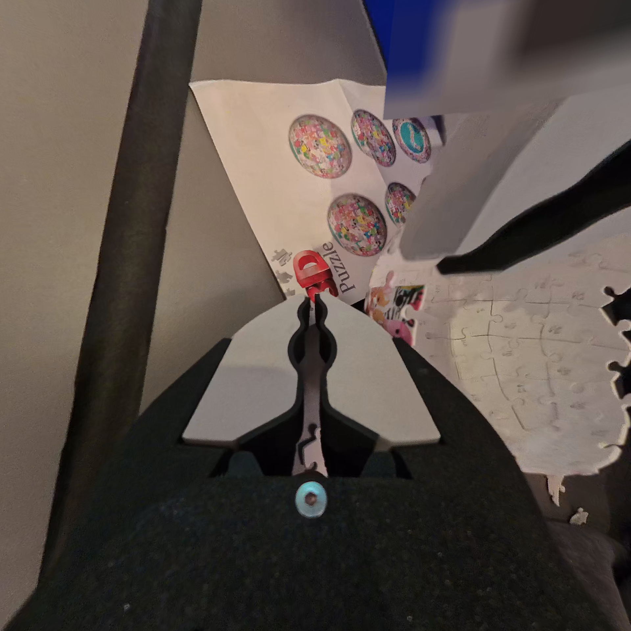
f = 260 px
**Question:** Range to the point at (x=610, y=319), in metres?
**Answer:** 0.130 m or so.

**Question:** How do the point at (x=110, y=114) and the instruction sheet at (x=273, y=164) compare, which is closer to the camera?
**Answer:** That's the point at (x=110, y=114).

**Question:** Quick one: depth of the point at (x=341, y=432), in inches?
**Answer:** Maybe 2.7 in.

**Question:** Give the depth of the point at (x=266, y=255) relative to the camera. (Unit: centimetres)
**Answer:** That's 15.2 cm.

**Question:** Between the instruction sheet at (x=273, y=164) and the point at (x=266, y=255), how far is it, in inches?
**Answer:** Roughly 2.3 in in a straight line.

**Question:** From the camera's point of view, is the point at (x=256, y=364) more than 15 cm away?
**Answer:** Nope

